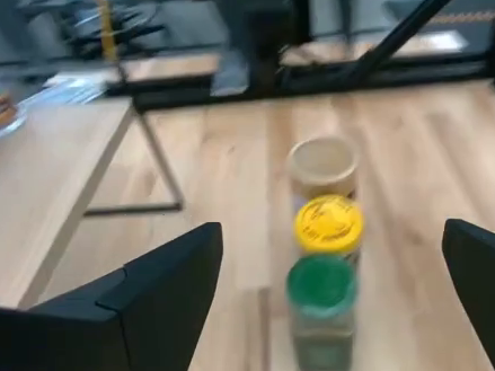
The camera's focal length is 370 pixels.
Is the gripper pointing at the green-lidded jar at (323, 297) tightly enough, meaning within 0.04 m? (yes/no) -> No.
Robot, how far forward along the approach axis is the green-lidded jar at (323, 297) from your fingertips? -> 3.3 in.
